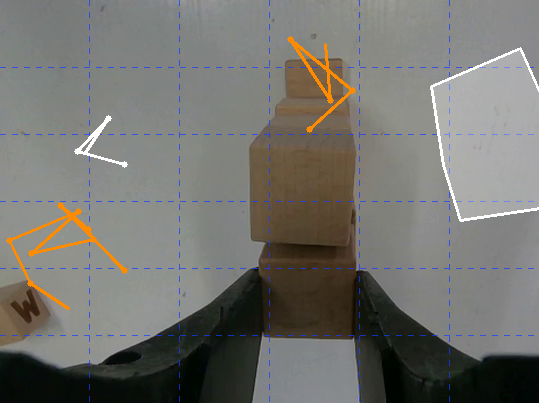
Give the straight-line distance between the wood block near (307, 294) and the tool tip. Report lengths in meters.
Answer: 0.013 meters.
